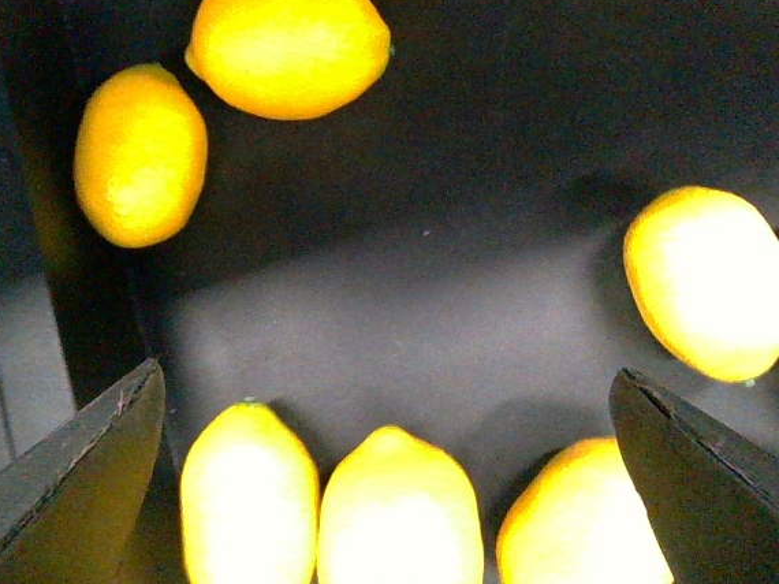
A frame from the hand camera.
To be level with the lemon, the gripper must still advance 4.6 cm.
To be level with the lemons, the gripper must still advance 16.2 cm.
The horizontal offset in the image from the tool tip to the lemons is 3.1 cm to the left.
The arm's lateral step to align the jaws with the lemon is 1.2 cm to the right.
